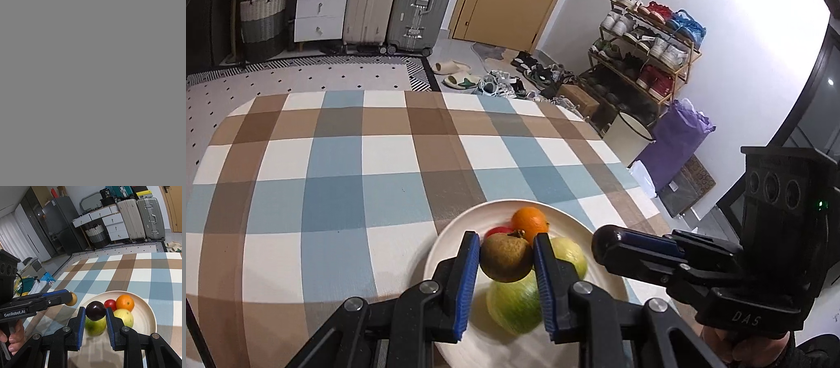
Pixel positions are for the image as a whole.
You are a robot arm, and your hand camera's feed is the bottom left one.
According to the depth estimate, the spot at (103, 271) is 15 inches from the camera.
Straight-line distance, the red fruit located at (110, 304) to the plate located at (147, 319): 4 inches.
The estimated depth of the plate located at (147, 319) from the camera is 6 inches.
